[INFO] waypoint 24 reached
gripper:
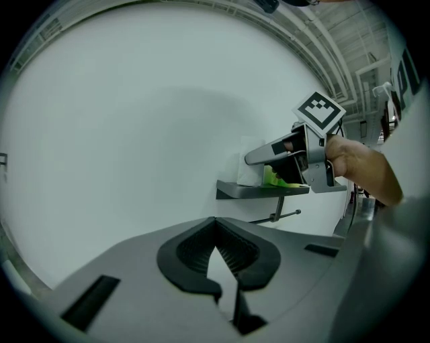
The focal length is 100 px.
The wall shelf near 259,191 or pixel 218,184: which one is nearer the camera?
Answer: The wall shelf near 259,191.
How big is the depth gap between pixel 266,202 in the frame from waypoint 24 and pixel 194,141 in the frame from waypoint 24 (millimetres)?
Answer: Around 74 millimetres.
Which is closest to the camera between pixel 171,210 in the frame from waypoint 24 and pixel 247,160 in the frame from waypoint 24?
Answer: Pixel 247,160 in the frame from waypoint 24.
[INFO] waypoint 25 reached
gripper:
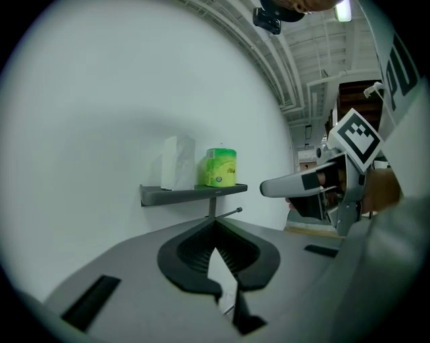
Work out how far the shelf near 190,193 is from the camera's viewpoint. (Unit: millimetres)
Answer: Around 173 millimetres.
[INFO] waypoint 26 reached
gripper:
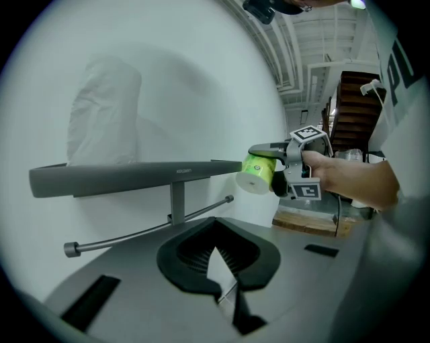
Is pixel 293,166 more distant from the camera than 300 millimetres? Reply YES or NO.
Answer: NO.
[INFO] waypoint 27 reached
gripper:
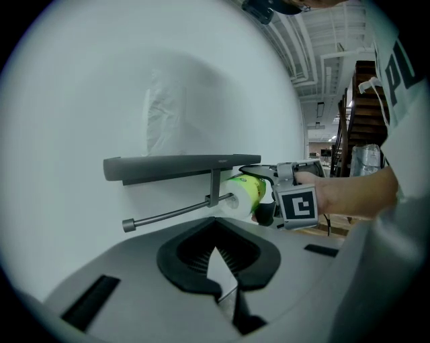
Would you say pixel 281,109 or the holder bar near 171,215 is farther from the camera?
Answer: Pixel 281,109.
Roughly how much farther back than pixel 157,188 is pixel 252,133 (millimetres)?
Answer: Around 194 millimetres.
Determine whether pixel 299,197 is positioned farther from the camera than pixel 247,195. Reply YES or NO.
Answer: NO.
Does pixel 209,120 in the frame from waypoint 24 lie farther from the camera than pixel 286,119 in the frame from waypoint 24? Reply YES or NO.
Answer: NO.
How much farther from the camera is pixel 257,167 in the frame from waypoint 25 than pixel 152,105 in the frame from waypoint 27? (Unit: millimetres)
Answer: 520 millimetres.
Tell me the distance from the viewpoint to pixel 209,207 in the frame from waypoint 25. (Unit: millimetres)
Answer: Around 225 millimetres.
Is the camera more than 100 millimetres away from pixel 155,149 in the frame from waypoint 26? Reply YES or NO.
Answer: YES.
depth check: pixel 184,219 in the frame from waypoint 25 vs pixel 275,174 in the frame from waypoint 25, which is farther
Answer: Pixel 275,174 in the frame from waypoint 25.
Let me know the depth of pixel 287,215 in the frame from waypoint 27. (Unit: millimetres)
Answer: Around 133 millimetres.
